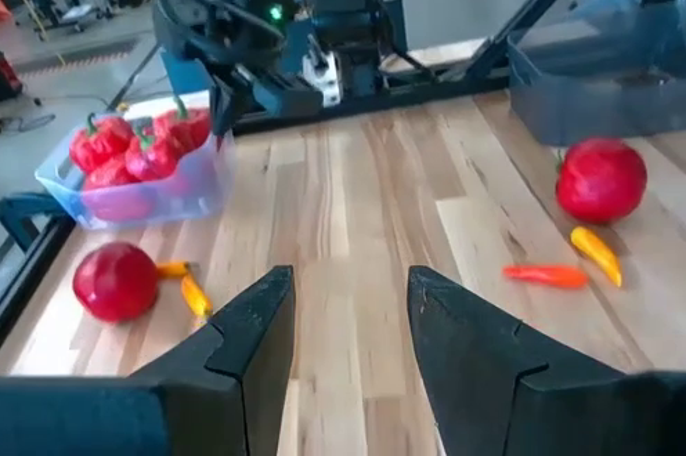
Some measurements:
Operator: State the lateral offset of the long orange pepper at <566, 277> with respect to the gripper tips.
Robot: 17.5 cm right
Operator: Do we move right or left to line up with the red tomato at <603, 177>?
Robot: right
Operator: Depth reading at the long orange pepper at <566, 277>?
Robot: 33.1 cm
Operator: How far forward, along the gripper's axis, is the red tomato at <603, 177> from the tips of the jaws?
Robot: 23.7 cm
